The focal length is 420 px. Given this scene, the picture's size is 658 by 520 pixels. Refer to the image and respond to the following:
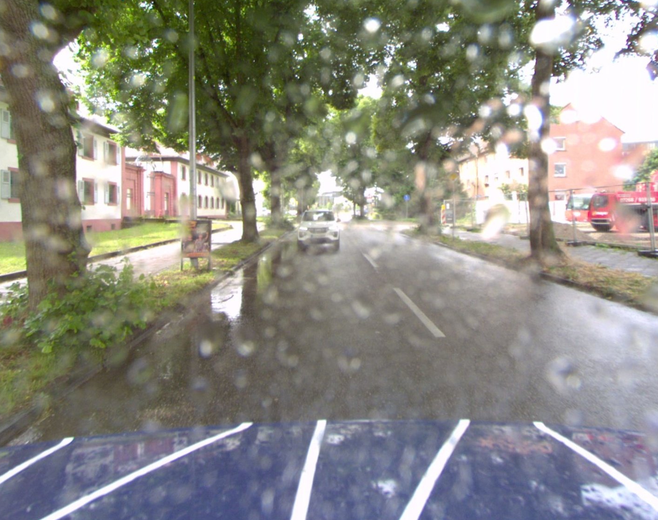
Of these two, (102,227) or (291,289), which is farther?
(102,227)

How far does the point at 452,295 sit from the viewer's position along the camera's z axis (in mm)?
8150

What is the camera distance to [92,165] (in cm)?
2714

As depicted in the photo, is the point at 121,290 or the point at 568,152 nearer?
the point at 121,290

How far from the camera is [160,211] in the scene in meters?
39.9

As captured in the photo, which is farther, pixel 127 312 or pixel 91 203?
pixel 91 203

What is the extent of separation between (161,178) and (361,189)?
1136 inches

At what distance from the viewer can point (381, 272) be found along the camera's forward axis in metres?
10.8

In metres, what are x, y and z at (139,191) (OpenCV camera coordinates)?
(-15.99, -5.77, 34.98)

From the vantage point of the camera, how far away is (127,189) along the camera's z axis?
3253 centimetres

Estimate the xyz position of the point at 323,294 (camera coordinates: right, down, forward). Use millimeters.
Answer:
(-111, 636, 8140)

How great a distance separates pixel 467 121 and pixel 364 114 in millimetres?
35823

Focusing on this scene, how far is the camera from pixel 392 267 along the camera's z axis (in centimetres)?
1160

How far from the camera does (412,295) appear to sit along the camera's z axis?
7966 millimetres

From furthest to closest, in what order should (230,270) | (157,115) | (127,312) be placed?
(157,115)
(230,270)
(127,312)

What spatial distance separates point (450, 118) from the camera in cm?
2159

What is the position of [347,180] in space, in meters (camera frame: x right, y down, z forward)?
(2.57, -11.41, 59.62)

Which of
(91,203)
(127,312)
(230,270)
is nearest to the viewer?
(127,312)

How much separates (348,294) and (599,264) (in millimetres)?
7228

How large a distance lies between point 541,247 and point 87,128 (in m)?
27.1

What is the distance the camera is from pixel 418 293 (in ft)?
26.8

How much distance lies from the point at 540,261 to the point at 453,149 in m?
12.6

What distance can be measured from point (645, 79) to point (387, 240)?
12013 millimetres
